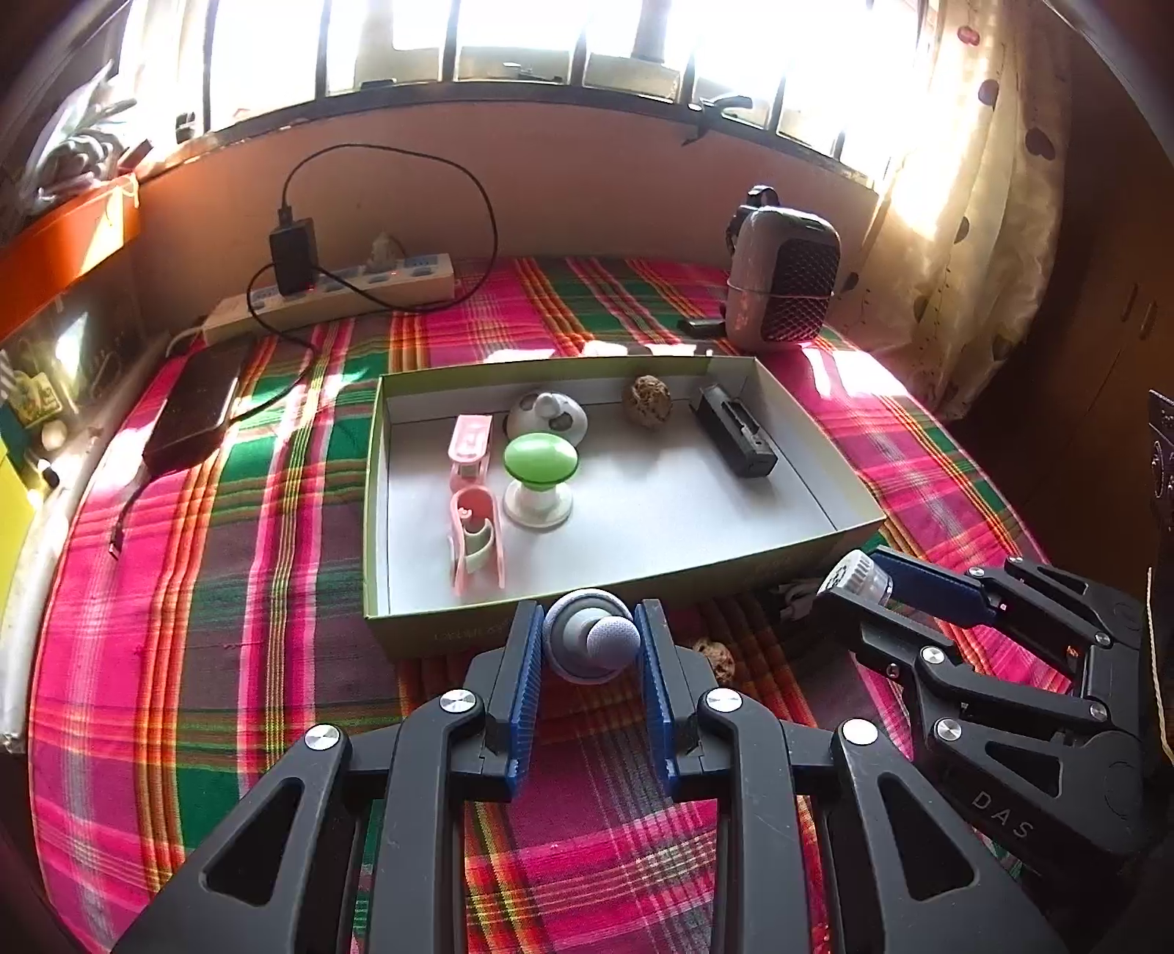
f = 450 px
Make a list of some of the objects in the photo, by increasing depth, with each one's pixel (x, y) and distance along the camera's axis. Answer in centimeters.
- walnut: [720, 657], 15.1 cm
- pink plastic clip: [475, 538], 18.4 cm
- pink plastic clip: [468, 453], 20.2 cm
- shallow cardboard box: [661, 515], 22.4 cm
- walnut: [647, 401], 25.0 cm
- gray portable speaker: [785, 263], 29.8 cm
- black power adapter: [294, 258], 30.2 cm
- white power strip: [414, 280], 34.6 cm

